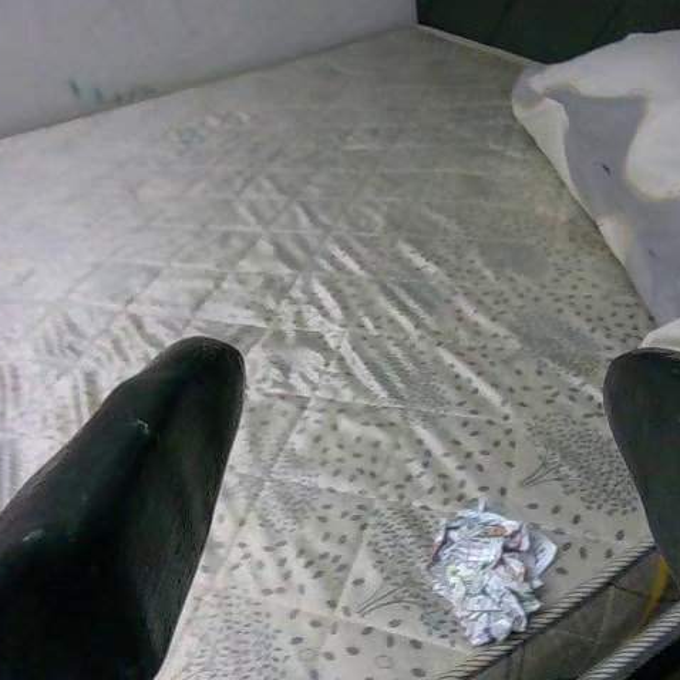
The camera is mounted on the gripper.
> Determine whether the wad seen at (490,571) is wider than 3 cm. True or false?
true
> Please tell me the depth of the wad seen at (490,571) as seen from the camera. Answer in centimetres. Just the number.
39.0
